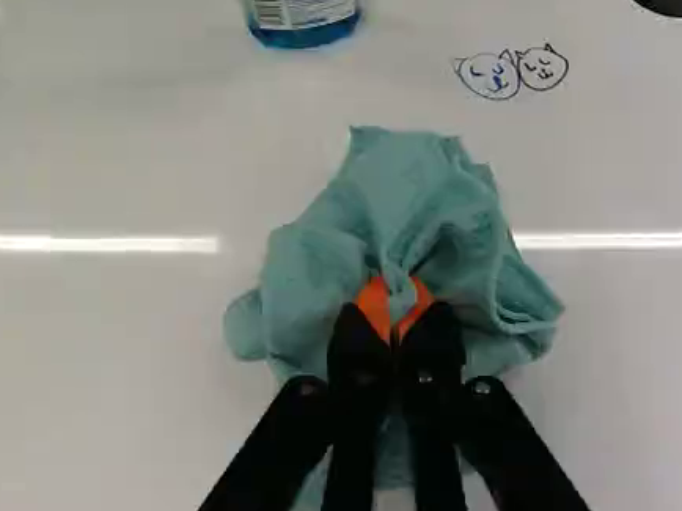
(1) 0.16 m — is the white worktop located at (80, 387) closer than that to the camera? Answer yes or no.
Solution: no
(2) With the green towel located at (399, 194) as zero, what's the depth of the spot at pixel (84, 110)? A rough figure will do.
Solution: 0.20 m
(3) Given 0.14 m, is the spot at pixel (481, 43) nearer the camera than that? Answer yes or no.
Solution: no
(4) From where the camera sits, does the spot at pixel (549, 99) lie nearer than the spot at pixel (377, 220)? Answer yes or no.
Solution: no
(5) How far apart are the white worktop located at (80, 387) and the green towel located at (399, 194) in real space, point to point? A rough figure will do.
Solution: 0.23 m
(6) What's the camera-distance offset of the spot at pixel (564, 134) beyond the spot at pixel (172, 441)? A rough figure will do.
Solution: 0.05 m
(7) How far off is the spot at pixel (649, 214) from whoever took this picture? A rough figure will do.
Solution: 0.25 m
